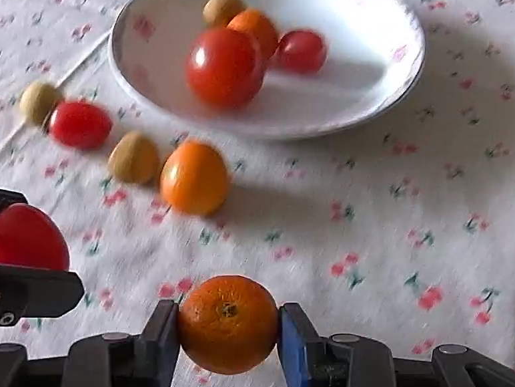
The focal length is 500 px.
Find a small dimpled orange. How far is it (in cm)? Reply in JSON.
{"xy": [227, 323], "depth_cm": 13.3}
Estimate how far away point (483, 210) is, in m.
0.228
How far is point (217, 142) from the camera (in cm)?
26.6
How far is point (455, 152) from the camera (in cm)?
25.2
